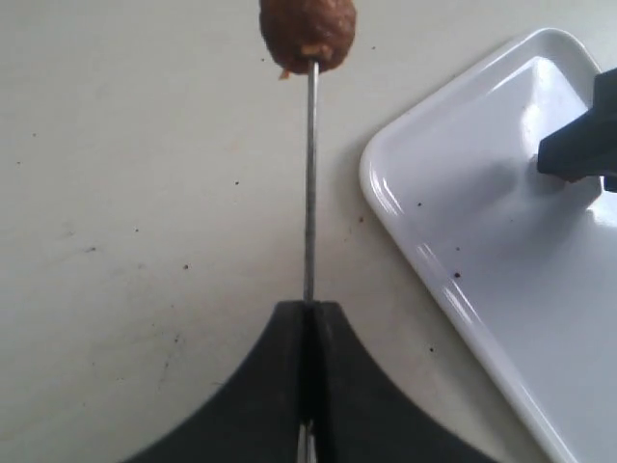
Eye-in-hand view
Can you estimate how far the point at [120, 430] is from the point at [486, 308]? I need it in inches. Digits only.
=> 8.0
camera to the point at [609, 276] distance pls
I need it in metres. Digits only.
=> 0.303
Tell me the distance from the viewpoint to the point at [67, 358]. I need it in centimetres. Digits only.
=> 22.1
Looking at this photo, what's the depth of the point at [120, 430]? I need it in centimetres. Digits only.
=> 22.1
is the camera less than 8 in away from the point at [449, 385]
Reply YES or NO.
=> NO.
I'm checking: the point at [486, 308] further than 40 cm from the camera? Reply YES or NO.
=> NO.
